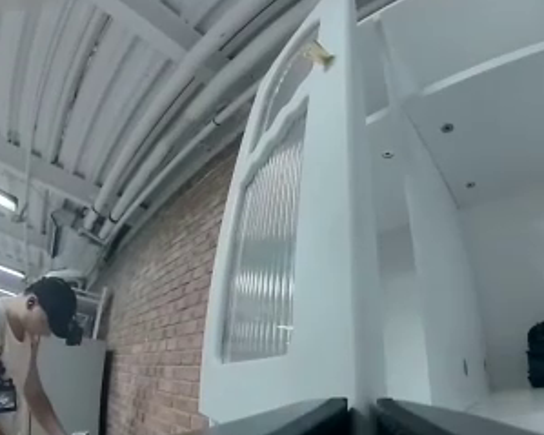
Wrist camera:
pixel [195, 215] z distance from camera = 154 centimetres.
camera-nearest of pixel [513, 192] and pixel [141, 424] = Pixel [513, 192].
pixel [122, 374] distance from pixel [479, 70] = 216 centimetres.
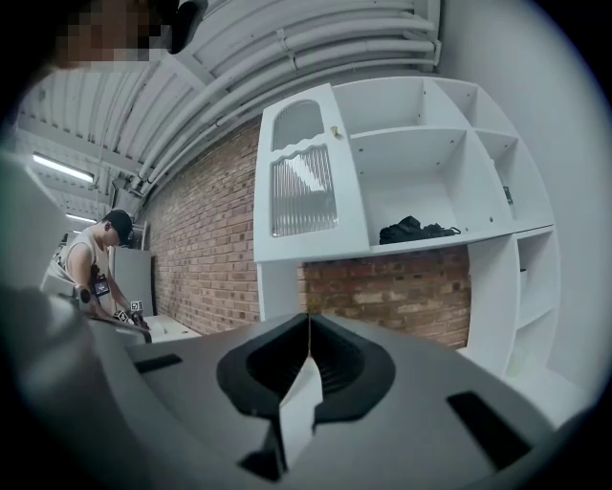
pixel [333, 219] z distance from camera = 33 centimetres.
camera-nearest of pixel [358, 305] and pixel [248, 237] = Pixel [358, 305].
pixel [377, 227] distance from pixel [248, 237] = 68 centimetres.
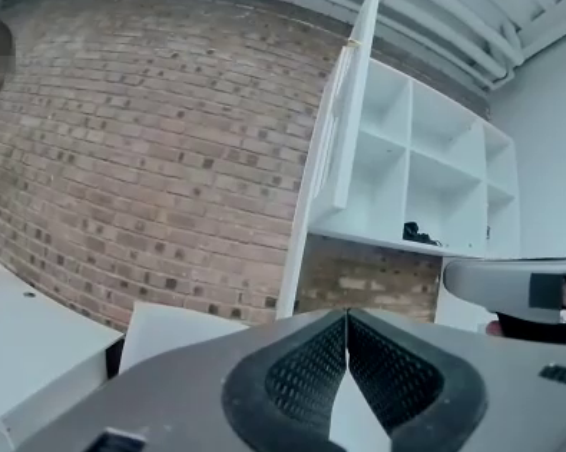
pixel [413, 112] z distance from camera = 77 centimetres.
pixel [413, 112] distance from pixel [496, 75] = 91 centimetres.
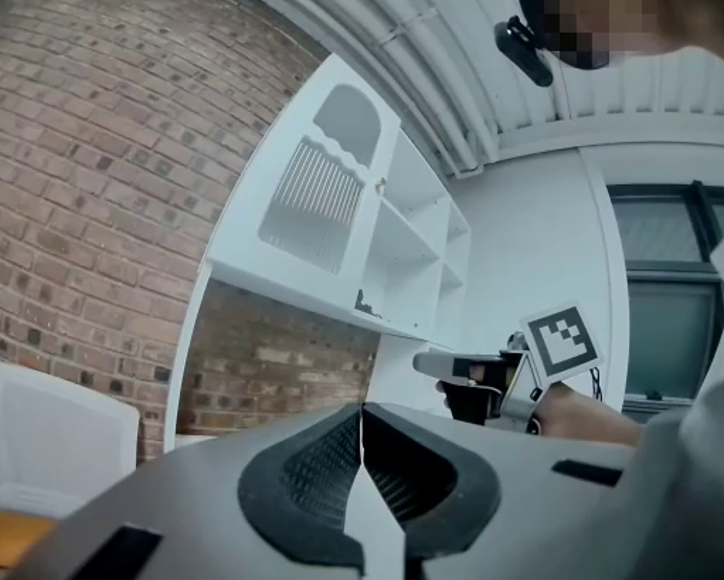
pixel [332, 494] z distance from camera = 7 centimetres.
pixel [532, 229] distance from pixel [346, 173] = 131 centimetres.
